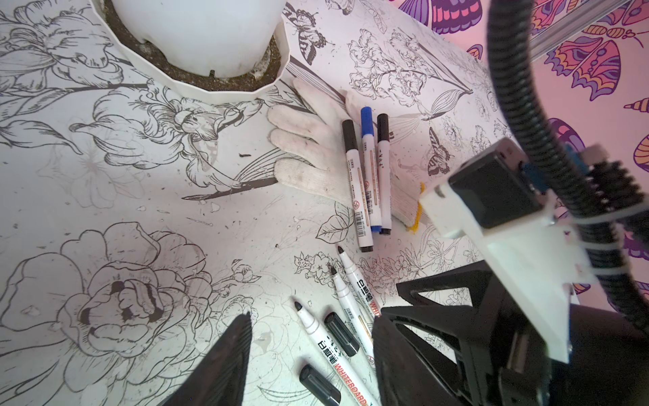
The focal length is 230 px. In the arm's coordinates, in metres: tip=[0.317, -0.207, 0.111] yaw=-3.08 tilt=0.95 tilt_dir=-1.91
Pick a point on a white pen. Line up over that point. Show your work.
White pen: at (316, 332)
Going straight down, the gripper lands at: (252, 313)
Offset right in the picture ≈ 0.050 m
Offset up in the picture ≈ -0.014 m
Picture right, in the arm's axes = (cos(yaw), sin(yaw)) = (cos(-3.08), sin(-3.08)) = (-0.998, -0.062)
Picture up, in the arm's axes = (-sin(yaw), cos(yaw)) = (0.062, -0.998)
Move = offset right · picture right + offset up · picture up = 0.050 · (-0.998, -0.062) + (-0.014) · (0.062, -0.998) = (-0.051, 0.011) m
Target = tip + move = (0.317, -0.207) + (-0.051, 0.011) = (0.266, -0.196) m
Distance to move = √((-0.051)² + 0.011²) = 0.052 m
Lined up already (within 0.02 m)? 0.052 ≥ 0.02, so no
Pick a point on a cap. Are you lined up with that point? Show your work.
Cap: at (334, 324)
Going straight down, the gripper lands at: (252, 313)
Offset right in the picture ≈ 0.068 m
Offset up in the picture ≈ -0.010 m
Picture right, in the arm's axes = (cos(yaw), sin(yaw)) = (cos(-3.08), sin(-3.08)) = (-0.998, -0.062)
Picture up, in the arm's axes = (-sin(yaw), cos(yaw)) = (0.062, -0.998)
Move = offset right · picture right + offset up · picture up = 0.068 · (-0.998, -0.062) + (-0.010) · (0.062, -0.998) = (-0.068, 0.006) m
Target = tip + move = (0.317, -0.207) + (-0.068, 0.006) = (0.249, -0.201) m
Distance to move = √((-0.068)² + 0.006²) = 0.068 m
Lined up (within 0.02 m)? 0.068 ≥ 0.02, so no
